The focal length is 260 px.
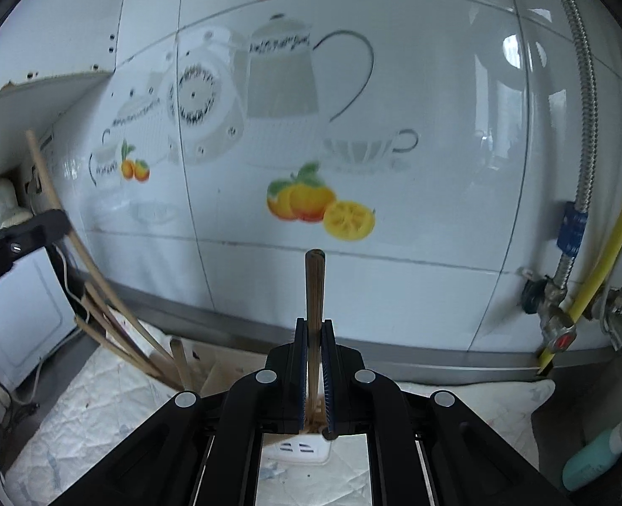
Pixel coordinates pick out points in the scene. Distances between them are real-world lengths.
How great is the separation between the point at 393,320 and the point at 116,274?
1.530ft

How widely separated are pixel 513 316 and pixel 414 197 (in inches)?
6.99

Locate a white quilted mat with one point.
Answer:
(101, 400)

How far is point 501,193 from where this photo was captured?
0.170 m

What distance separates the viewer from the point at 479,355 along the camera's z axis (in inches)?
9.36

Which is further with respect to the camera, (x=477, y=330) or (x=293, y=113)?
(x=477, y=330)

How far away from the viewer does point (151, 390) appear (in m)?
0.311

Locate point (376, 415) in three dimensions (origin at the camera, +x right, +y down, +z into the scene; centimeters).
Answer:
(1.8, 4.5, 6.0)

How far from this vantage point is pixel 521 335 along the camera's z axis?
0.710 feet

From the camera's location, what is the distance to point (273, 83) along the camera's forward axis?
0.183 meters

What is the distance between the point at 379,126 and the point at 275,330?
0.812 feet

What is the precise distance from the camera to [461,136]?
162 millimetres

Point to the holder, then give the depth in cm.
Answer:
[298, 447], 20.7 cm

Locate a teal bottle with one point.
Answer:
[593,459]

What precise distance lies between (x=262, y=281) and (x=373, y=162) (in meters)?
0.170

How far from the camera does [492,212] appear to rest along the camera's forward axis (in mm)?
180

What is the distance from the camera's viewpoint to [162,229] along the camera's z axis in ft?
0.956

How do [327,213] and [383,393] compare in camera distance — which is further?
[327,213]

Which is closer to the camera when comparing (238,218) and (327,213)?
(327,213)

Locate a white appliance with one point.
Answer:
(13,312)

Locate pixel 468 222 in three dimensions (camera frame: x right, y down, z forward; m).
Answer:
(0.134, -0.027, 0.191)
